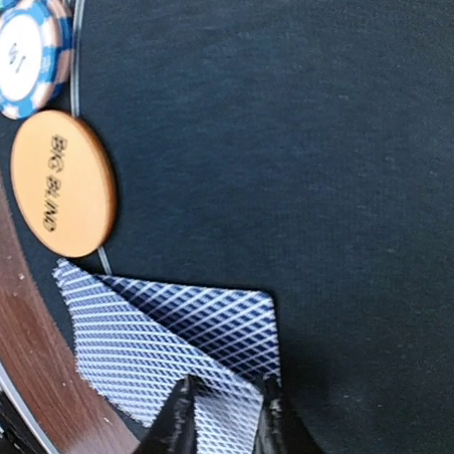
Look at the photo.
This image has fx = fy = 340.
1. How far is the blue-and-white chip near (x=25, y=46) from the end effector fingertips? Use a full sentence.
The straight-line distance between the gripper tips and the blue-and-white chip near (x=25, y=46) is 12 centimetres.
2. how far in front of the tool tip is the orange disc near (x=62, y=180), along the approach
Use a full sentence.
The forward offset of the orange disc near (x=62, y=180) from the gripper's fingertips along the gripper's pointing direction is 3 centimetres.
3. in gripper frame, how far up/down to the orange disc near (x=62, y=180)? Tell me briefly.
The gripper should go 6 centimetres up.
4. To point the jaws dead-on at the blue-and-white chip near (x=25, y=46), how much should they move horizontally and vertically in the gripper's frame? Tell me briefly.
Move 6 centimetres to the left and 10 centimetres up.
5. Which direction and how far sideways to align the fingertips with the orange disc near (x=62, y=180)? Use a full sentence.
Seen from the wrist camera, the orange disc near (x=62, y=180) is offset from the fingertips by 5 centimetres to the left.
